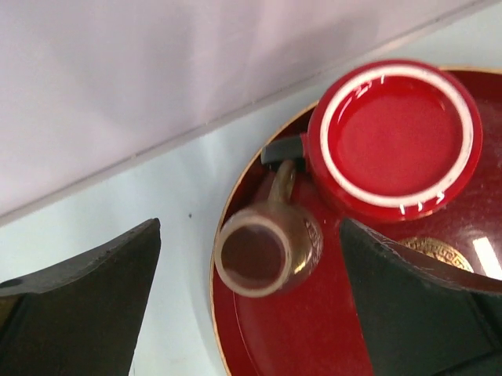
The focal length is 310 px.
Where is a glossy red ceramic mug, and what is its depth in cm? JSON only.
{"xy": [389, 148], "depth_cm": 14.6}
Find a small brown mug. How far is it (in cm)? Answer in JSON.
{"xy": [269, 243], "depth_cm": 15.7}
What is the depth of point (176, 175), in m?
0.27
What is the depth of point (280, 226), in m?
0.16
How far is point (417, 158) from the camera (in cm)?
14.3
